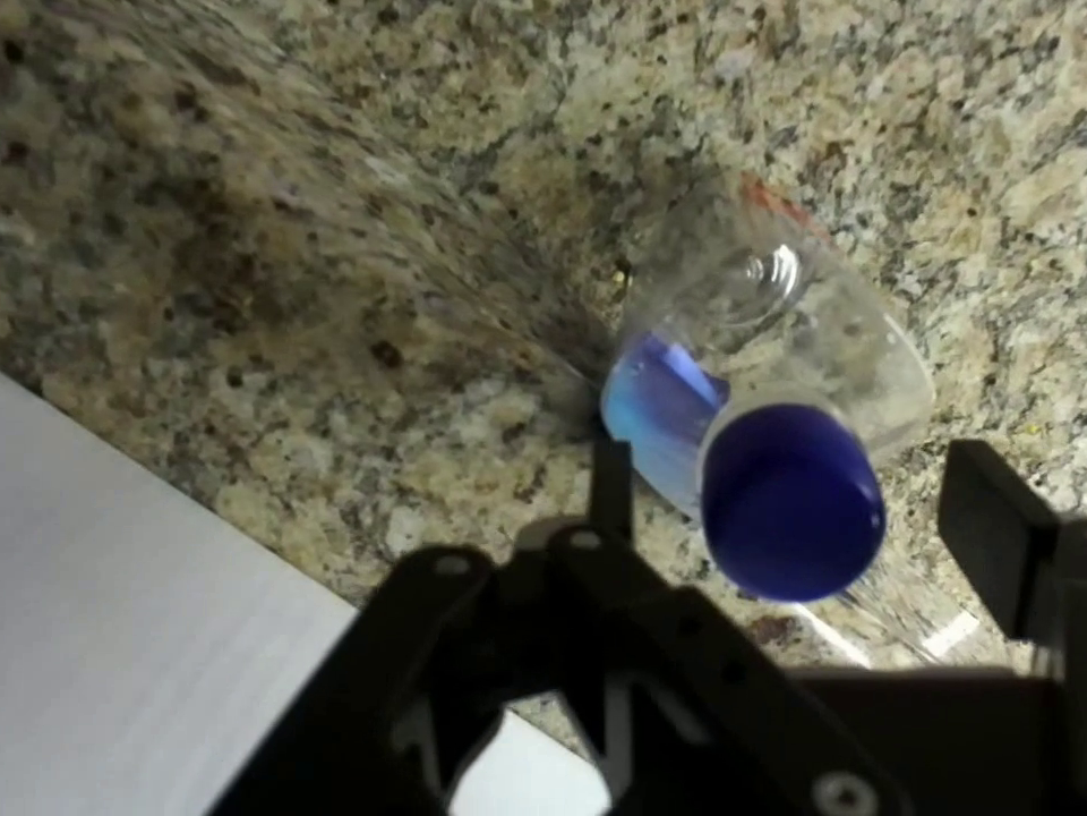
the blue cap width estimate: 2.9cm
the blue cap depth: 13.3cm
